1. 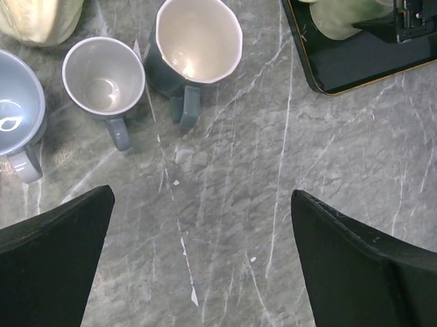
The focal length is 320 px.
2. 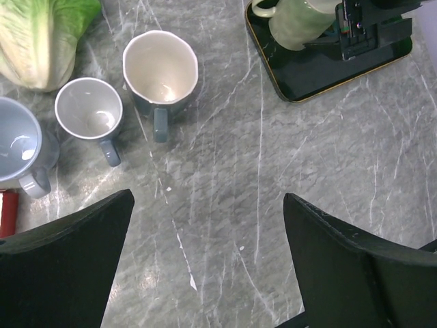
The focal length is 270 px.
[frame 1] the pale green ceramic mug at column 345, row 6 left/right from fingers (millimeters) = right: 173
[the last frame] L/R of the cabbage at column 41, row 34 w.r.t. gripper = left
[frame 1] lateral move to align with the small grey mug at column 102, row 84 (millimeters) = left: 119
